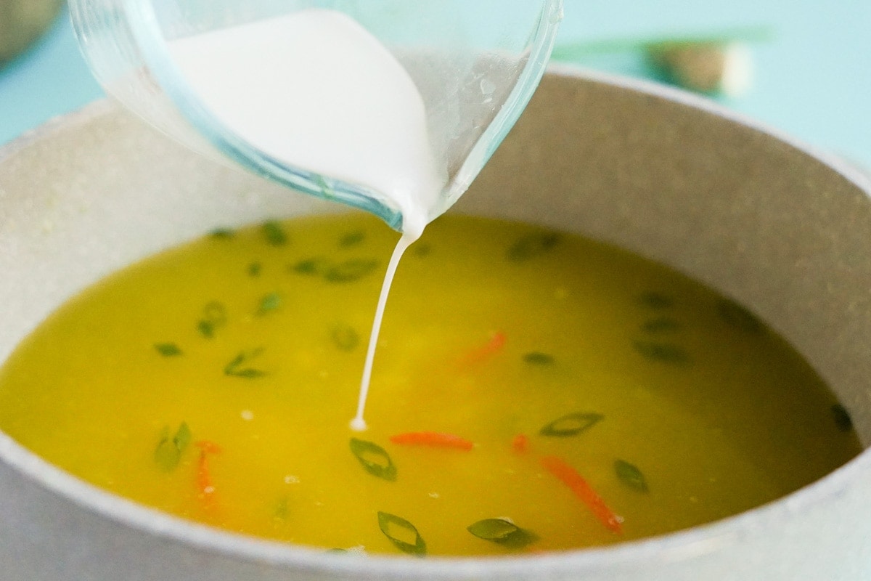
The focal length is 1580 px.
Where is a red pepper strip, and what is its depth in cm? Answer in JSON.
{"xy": [583, 492], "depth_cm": 41.4}
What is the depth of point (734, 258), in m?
0.49
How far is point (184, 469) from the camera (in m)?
0.41
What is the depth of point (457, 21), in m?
0.44
